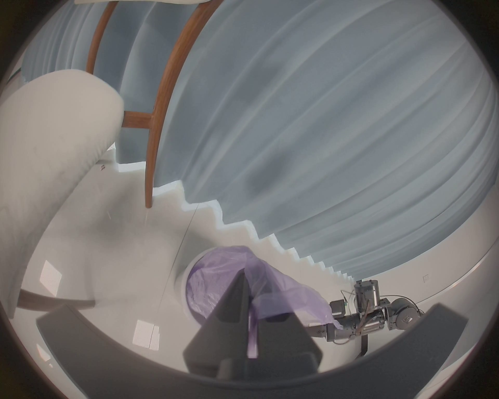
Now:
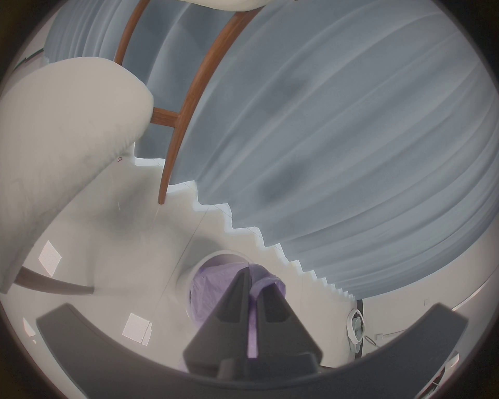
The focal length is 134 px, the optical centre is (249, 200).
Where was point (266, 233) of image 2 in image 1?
[259, 225]
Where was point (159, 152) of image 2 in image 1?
[141, 155]
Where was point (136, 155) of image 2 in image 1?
[118, 161]
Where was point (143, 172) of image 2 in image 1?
[128, 177]
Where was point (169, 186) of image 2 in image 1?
[154, 189]
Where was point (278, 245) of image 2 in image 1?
[272, 235]
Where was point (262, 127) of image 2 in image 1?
[241, 118]
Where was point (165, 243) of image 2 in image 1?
[158, 246]
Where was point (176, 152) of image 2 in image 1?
[154, 153]
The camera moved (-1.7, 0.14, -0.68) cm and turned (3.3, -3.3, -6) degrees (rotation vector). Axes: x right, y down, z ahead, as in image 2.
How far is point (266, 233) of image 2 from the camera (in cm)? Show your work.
In image 1: (259, 225)
Lens distortion: small
With the camera's turn undone = (259, 225) rotated by (-3.3, 3.3, 6) degrees = (264, 235)
Shift in x = 264 − 266 = -2 px, too small to triangulate
Estimated depth ≈ 71.4 cm
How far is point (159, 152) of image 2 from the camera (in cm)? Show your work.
In image 1: (141, 155)
Lens distortion: too large to triangulate
Estimated depth ≈ 50.8 cm
